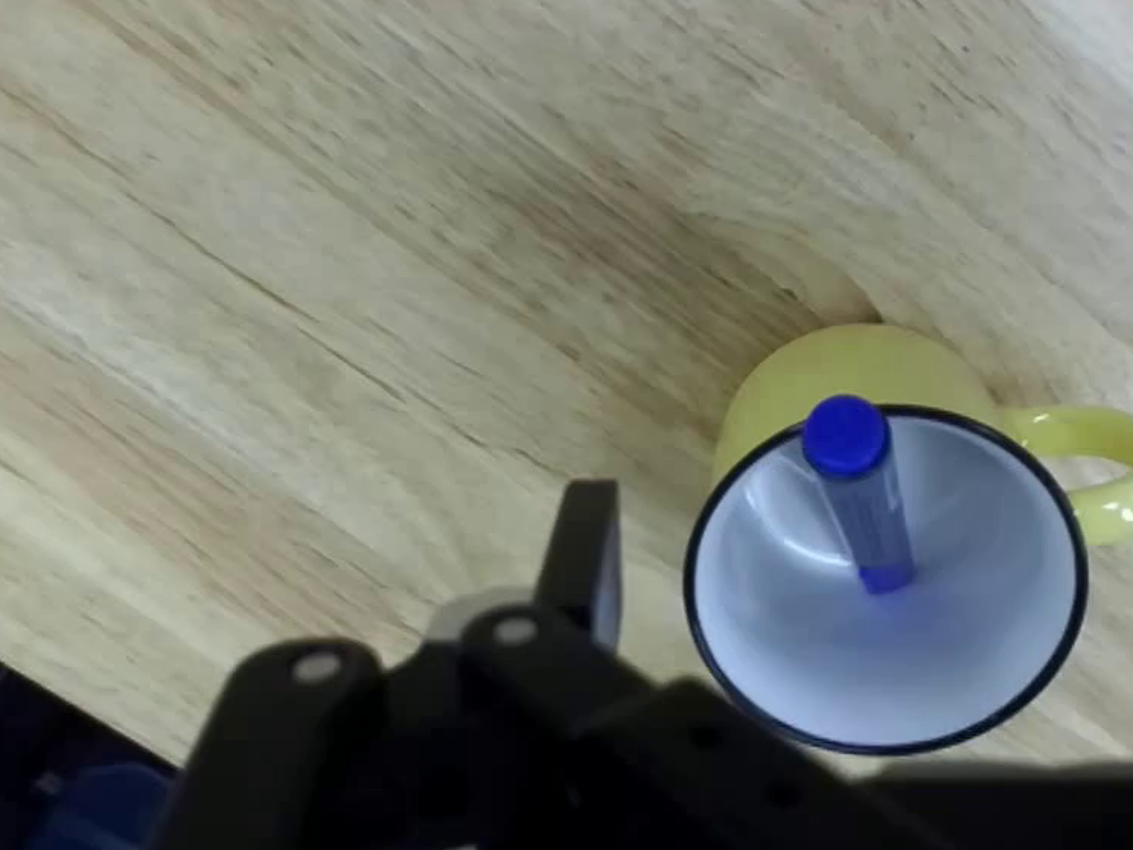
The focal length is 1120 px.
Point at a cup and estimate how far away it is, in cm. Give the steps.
Position in the image: (897, 671)
Endpoints: (716, 482), (1080, 621)
Size in pixels = sqrt((1080 - 716)**2 + (621 - 482)**2) = 390 px
True size ~ 9.4 cm
Distance = focal length * true size / size in pixels = 1120 * 9.4 / 390 = 27.0 cm
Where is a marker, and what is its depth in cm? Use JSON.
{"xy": [842, 437], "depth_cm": 22.9}
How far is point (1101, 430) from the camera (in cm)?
30.3
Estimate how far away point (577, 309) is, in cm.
33.6
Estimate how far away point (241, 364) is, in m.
0.347
